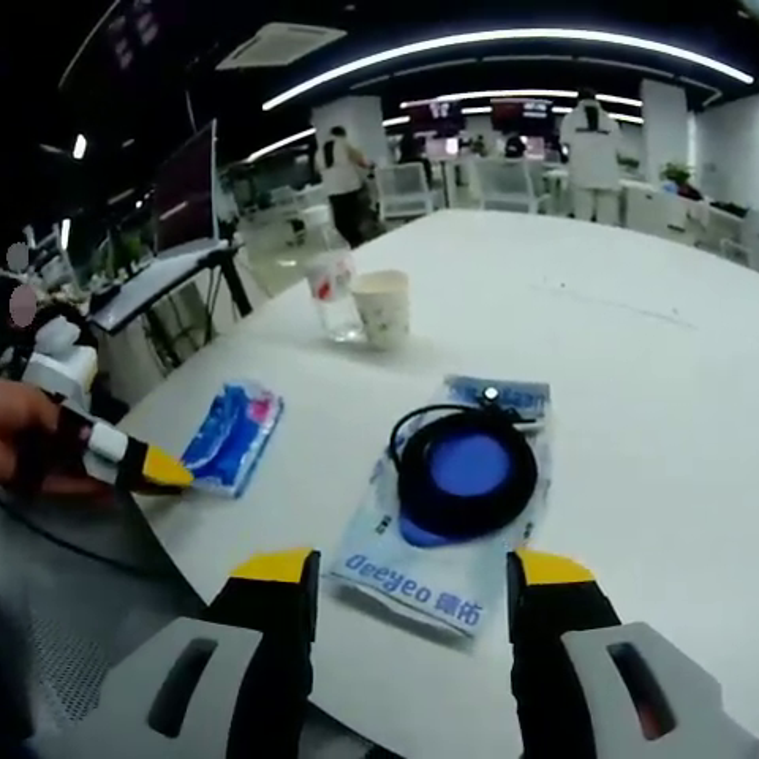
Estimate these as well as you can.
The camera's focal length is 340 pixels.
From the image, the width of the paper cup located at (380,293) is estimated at 0.057 m.
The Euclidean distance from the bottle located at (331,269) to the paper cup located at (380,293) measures 0.076 m.
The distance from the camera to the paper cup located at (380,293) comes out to 0.346 m.
